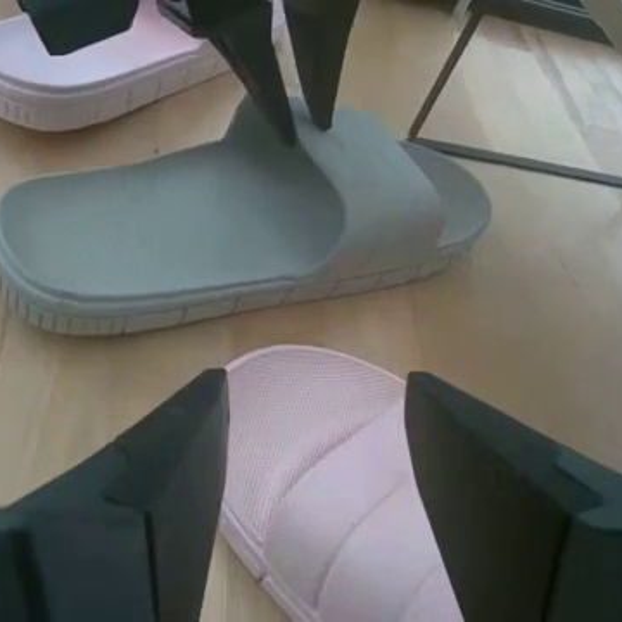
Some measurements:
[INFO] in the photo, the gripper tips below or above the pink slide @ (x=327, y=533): above
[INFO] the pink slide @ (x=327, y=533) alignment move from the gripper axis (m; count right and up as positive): (+0.007, -0.066)
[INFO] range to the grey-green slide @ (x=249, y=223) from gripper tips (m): 0.173
